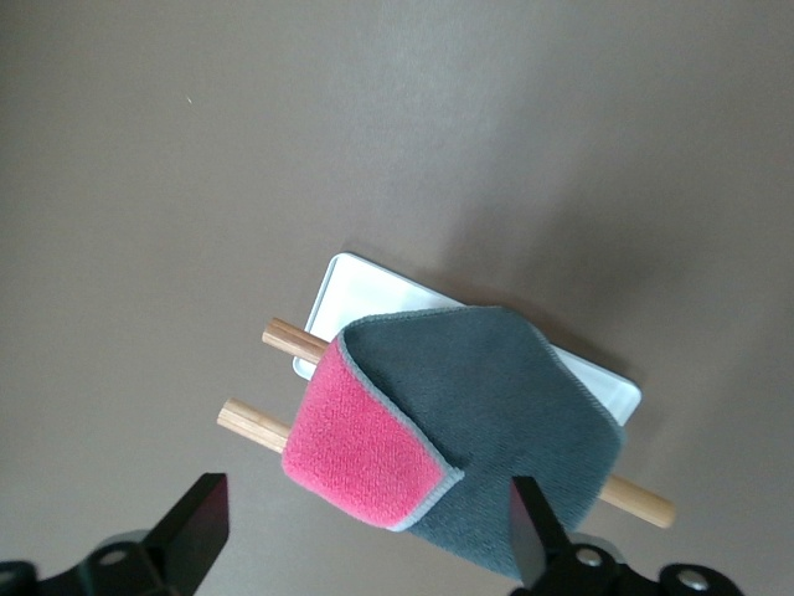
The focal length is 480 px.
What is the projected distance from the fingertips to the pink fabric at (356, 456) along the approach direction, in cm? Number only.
6.5

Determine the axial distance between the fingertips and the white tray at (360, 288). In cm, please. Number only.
19.1

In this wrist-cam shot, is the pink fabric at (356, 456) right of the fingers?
no

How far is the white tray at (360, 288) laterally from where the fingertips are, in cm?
left by 1.9

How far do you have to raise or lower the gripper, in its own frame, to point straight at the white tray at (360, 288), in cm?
up by 5.6

